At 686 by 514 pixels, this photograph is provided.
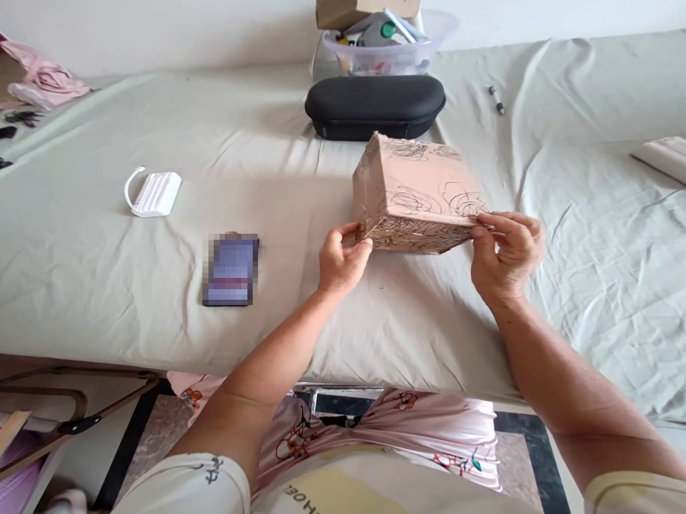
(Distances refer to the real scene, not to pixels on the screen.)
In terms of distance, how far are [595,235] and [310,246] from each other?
466mm

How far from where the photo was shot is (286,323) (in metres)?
0.300

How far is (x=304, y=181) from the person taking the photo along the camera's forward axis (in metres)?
0.508

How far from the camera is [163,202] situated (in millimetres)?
475

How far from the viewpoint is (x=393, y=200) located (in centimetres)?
27.3

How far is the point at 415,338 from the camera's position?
1.116 ft

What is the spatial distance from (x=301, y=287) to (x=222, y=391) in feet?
0.651

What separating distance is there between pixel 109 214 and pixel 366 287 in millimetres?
594

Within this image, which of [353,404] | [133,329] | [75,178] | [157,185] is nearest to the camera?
[133,329]

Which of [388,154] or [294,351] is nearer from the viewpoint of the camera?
[294,351]

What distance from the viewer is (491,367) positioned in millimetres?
317

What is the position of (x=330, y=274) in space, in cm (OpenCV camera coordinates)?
(-1.8, 3.0, 31.4)

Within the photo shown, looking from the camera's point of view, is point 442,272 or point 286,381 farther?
point 442,272

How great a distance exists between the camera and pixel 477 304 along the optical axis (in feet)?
1.186

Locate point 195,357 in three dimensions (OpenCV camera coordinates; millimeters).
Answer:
(-220, 198, 331)

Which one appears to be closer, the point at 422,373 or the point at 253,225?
the point at 422,373

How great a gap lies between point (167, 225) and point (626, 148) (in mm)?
931

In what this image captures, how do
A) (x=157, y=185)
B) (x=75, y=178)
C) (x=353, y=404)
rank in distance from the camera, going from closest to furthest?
(x=157, y=185), (x=75, y=178), (x=353, y=404)

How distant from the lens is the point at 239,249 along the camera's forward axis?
1.339 ft

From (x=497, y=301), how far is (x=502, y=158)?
420 mm

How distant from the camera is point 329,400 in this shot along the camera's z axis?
728 mm

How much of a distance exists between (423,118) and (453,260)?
0.393 m

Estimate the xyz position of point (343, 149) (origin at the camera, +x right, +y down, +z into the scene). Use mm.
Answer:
(-1, -331, 559)
